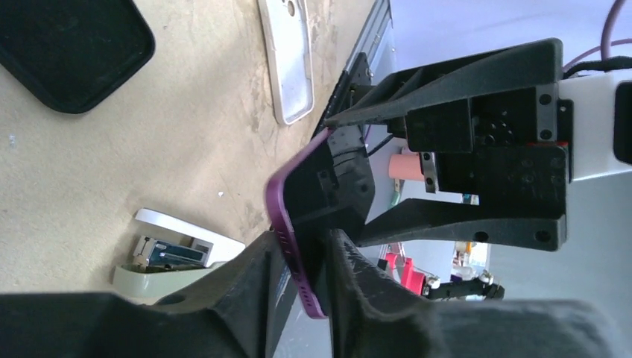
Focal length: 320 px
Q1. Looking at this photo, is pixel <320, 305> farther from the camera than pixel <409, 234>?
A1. nope

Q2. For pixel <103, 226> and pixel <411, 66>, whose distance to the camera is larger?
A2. pixel <411, 66>

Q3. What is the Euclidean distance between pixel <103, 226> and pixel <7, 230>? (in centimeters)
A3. 4.6 centimeters

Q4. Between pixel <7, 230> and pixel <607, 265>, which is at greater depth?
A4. pixel <607, 265>

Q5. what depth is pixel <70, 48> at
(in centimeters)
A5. 16.7 centimeters

